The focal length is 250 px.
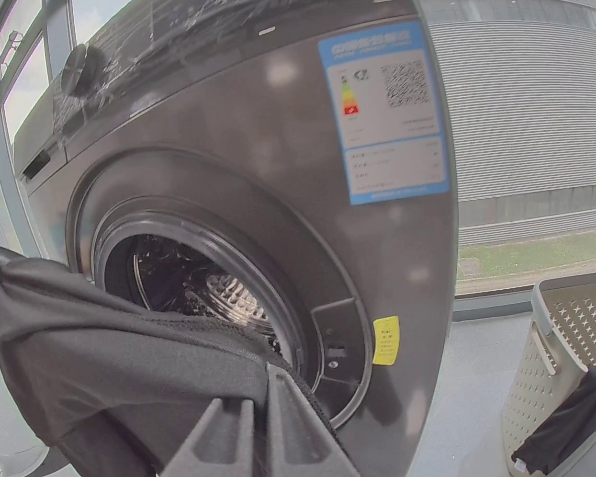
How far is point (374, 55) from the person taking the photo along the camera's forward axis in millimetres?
132

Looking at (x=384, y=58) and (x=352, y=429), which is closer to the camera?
(x=384, y=58)

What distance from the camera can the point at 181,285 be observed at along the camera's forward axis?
59.6cm

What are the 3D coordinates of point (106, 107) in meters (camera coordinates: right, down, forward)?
(-0.181, -0.130, 0.178)

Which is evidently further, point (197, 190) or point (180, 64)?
point (197, 190)

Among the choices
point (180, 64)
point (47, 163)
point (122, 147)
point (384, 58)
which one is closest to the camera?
point (384, 58)

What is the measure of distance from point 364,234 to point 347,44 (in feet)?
0.413

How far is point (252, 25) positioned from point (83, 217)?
0.306 m

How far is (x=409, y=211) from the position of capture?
0.536 ft

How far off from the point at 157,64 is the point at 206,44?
0.152 feet

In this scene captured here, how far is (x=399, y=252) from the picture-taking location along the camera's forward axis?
17.5 centimetres

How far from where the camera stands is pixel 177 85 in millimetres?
160

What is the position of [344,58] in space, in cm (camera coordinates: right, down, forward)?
(3.3, -11.2, 13.6)

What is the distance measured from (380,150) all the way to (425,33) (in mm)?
83

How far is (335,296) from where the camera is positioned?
20.4 centimetres

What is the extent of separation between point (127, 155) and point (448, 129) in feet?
0.887

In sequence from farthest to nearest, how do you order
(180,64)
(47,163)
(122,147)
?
(47,163) → (122,147) → (180,64)

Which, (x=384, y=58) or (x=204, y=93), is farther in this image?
(x=204, y=93)

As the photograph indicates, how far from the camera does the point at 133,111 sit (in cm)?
17.6

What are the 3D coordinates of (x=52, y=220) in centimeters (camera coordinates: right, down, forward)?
(-37.9, -2.8, 27.3)

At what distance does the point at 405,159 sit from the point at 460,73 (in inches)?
30.20

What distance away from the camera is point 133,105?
173mm

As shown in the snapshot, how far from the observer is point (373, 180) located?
161 mm
